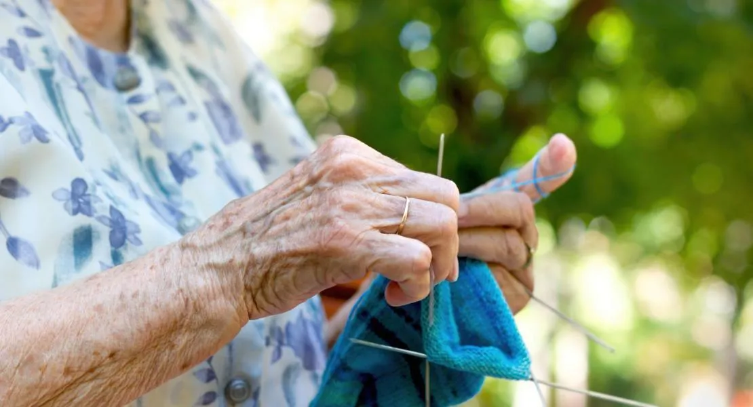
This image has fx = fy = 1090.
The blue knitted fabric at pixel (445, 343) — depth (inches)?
19.7 inches
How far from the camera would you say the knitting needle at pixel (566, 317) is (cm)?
53.5 centimetres
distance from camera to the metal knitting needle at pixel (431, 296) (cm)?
50.7 centimetres
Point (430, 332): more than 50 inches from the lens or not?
no
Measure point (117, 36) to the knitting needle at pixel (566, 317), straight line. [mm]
277 millimetres
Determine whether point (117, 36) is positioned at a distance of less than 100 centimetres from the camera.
yes
